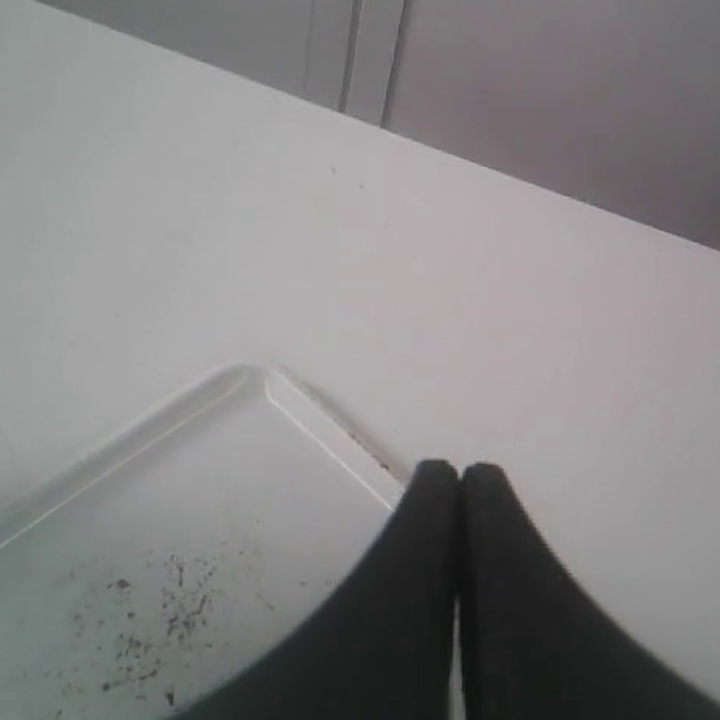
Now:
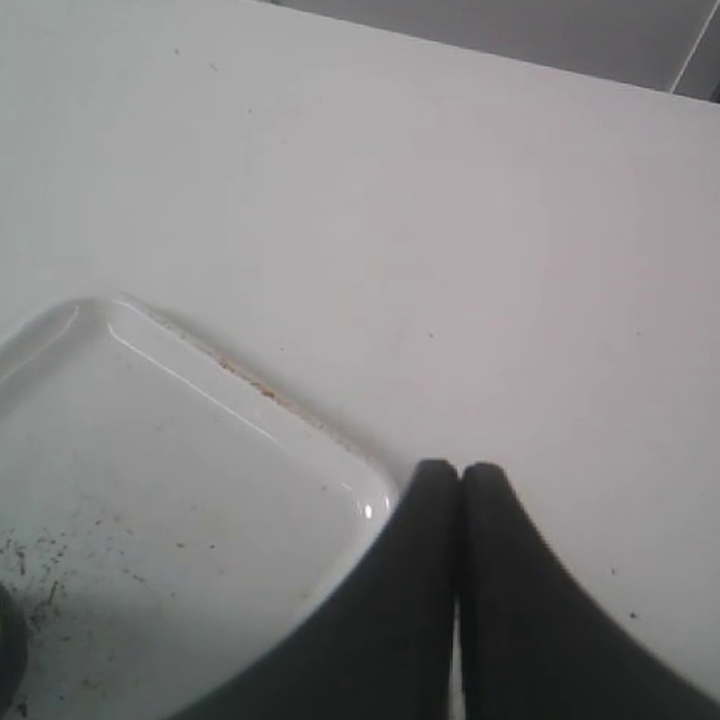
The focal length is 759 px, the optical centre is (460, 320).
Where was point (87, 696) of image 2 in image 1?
hidden
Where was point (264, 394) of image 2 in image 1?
[381, 466]
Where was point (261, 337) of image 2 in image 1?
[381, 419]
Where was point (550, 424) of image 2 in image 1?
[613, 531]
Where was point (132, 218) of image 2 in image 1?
[287, 305]
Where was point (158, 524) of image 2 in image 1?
[288, 562]
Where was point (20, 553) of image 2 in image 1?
[180, 568]
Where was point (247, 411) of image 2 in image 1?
[366, 479]
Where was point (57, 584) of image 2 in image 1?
[206, 599]
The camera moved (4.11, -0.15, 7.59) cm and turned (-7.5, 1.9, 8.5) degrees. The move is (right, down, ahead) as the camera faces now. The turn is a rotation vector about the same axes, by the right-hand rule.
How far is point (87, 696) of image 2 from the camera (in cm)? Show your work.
In image 1: hidden, so can't triangulate
Depth ~ 27.8 cm
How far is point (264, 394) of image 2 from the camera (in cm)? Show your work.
In image 1: (381, 466)
Lens distortion: small
Without the rotation = (381, 466) rotated by (7.5, -1.9, -8.5) degrees = (372, 377)
Disparity in x = 372 - 264 = 108 px
Pixels from centre = 372 - 460 = -88 px
Depth = (focal length * move right - pixels from centre * move ahead) / disparity = (759 * 4.11 - (-88) * 7.59) / 108 = (3119.49 - (-667.92)) / 108 = 3787.41 / 108 = 35.1 cm
